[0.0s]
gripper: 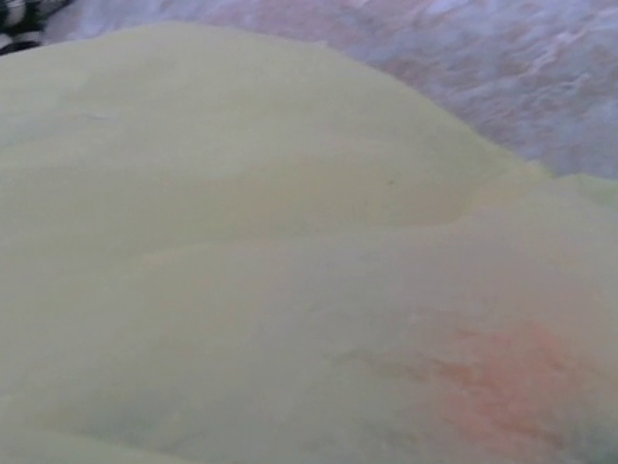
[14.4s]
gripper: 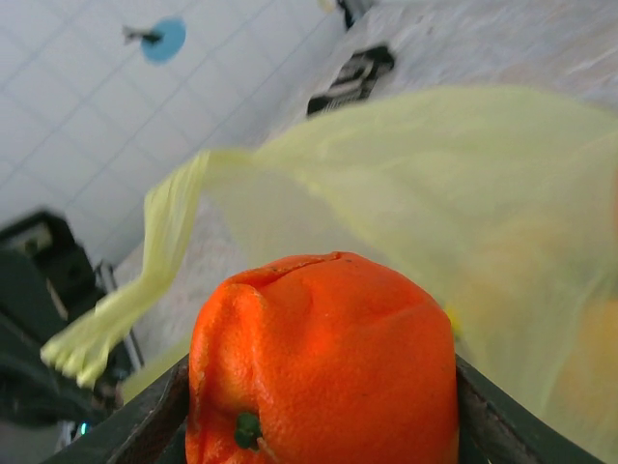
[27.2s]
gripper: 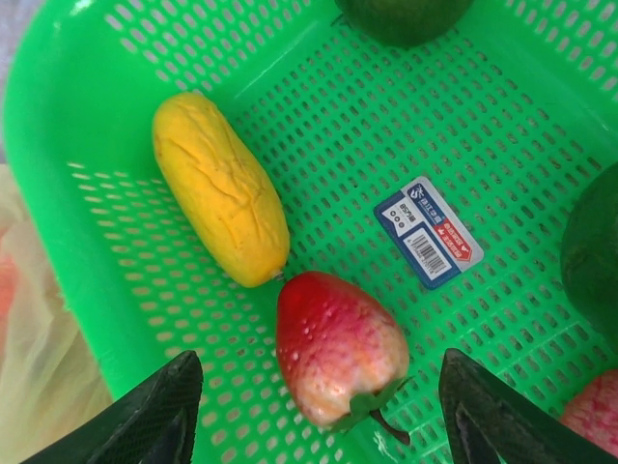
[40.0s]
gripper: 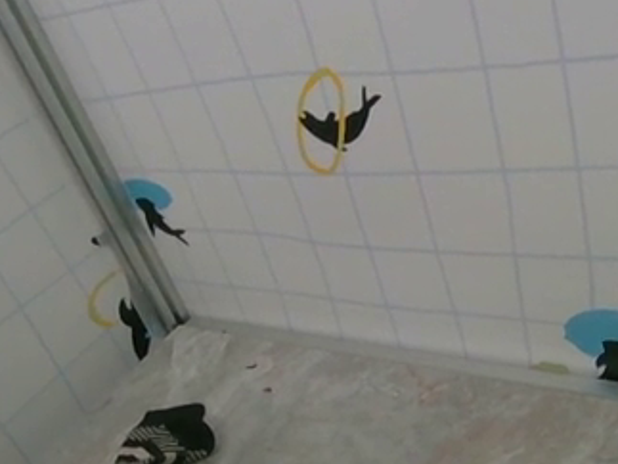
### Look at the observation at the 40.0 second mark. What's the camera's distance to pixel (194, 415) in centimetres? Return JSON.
{"result_cm": 74.9}

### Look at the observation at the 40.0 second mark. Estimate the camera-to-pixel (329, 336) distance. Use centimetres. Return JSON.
{"result_cm": 82.7}

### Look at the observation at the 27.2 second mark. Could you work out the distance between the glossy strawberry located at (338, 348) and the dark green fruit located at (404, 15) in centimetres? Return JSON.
{"result_cm": 16.3}

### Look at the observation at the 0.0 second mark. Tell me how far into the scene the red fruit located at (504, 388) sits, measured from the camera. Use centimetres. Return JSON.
{"result_cm": 21.0}

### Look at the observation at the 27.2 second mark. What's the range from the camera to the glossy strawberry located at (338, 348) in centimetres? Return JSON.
{"result_cm": 16.1}

